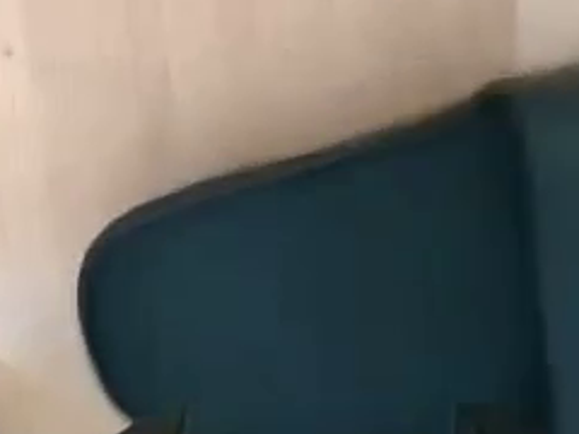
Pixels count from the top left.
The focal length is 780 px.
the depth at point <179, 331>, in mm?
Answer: 216mm
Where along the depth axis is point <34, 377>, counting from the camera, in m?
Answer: 0.281m
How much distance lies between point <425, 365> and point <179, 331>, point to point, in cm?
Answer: 6.8cm
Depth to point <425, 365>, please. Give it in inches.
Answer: 7.6in
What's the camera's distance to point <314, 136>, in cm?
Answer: 22.9cm
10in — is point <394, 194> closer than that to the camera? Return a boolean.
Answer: true
